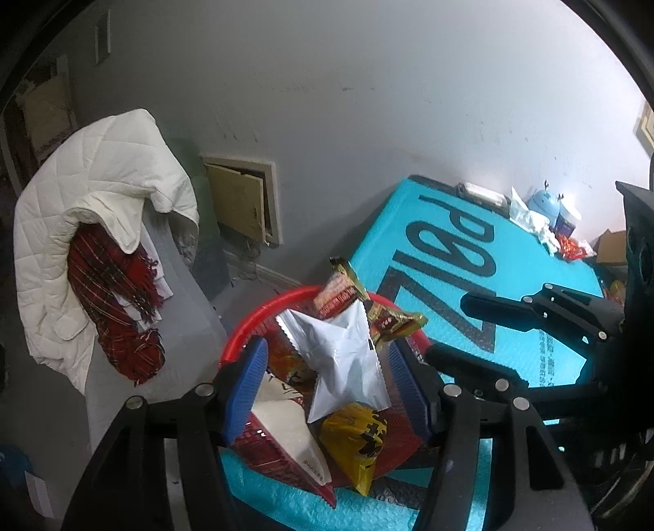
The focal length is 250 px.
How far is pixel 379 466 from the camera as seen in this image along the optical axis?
5.26 inches

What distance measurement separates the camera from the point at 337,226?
838 millimetres

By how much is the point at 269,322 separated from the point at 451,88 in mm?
600

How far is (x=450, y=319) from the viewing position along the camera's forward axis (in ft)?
0.94

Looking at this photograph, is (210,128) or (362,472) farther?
(210,128)

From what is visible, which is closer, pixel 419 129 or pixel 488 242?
pixel 488 242

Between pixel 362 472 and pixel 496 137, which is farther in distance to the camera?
pixel 496 137

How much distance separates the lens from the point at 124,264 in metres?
0.40

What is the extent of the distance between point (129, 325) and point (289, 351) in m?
0.56

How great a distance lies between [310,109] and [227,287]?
3.152ft

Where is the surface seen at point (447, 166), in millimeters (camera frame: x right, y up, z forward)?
(306, 275, 533)

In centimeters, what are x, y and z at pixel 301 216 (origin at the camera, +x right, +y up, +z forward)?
(-8.7, 21.6, 88.0)

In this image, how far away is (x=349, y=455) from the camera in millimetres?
127

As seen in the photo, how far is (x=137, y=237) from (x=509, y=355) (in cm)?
65.2

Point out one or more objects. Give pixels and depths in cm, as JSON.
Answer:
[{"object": "silver packet", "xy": [348, 360], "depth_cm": 13.4}]

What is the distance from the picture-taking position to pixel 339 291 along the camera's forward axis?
19.4 centimetres

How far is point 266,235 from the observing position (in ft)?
3.29

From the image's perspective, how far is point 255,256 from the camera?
1.18 m
